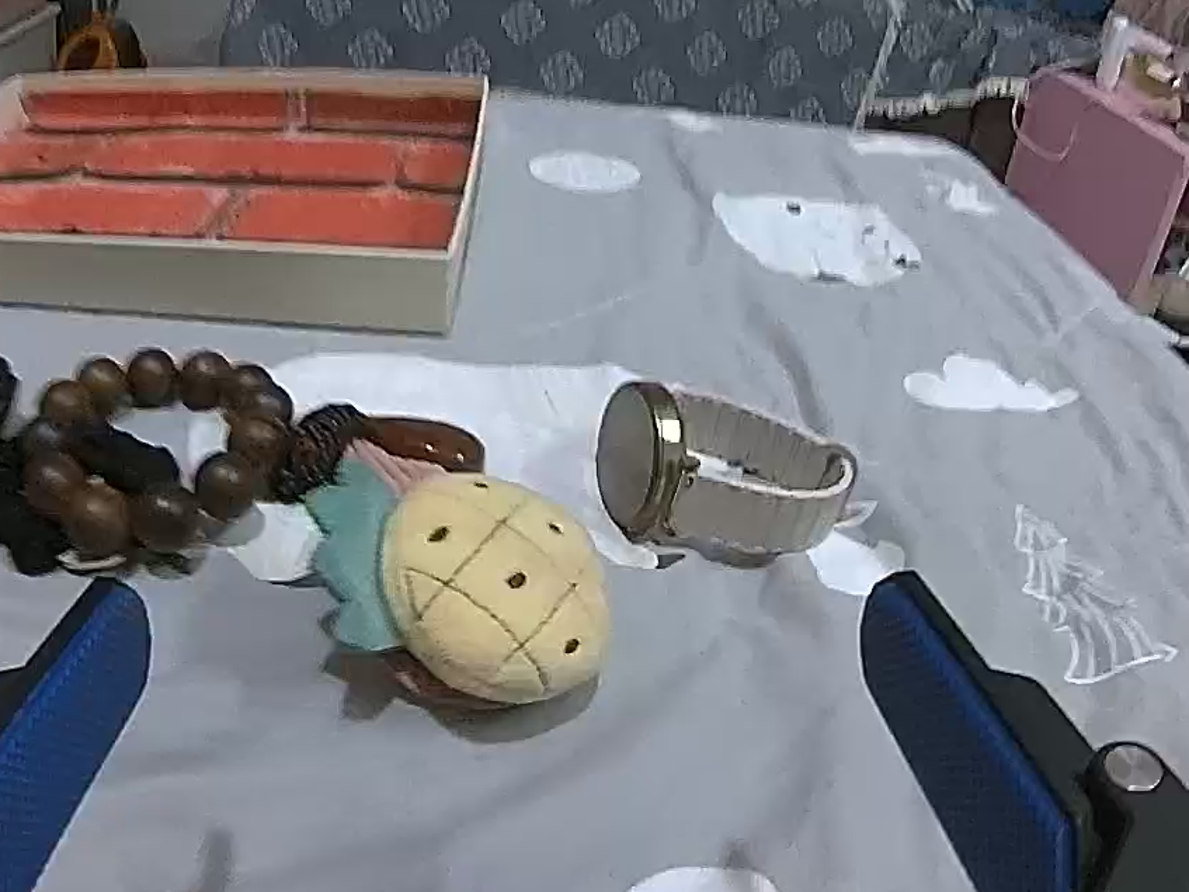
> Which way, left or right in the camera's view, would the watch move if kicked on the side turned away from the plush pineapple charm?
left
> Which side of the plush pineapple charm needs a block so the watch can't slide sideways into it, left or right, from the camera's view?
right
